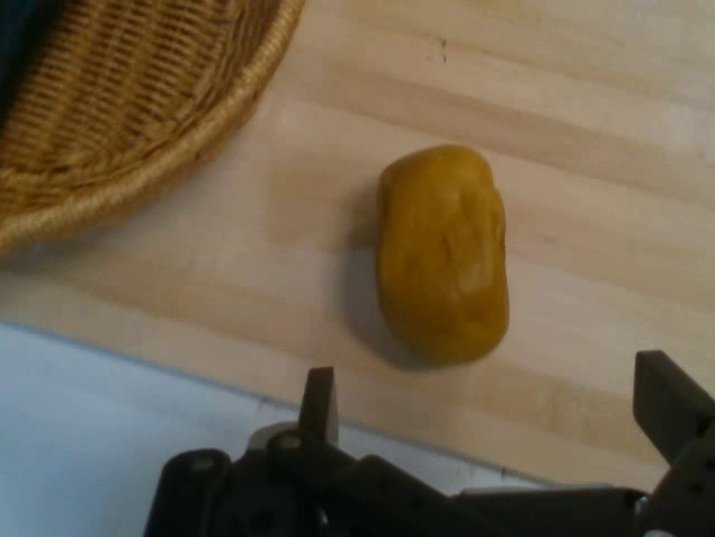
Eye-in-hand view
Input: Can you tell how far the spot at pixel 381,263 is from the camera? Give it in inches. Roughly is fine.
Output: 10 in
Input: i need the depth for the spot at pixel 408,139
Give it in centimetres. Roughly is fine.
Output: 31 cm
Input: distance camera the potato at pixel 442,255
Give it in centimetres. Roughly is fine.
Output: 25 cm
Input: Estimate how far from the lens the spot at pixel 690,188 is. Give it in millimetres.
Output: 307 mm
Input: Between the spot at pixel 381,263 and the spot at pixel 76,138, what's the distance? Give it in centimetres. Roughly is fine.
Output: 15 cm
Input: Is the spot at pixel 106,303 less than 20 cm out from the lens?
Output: no
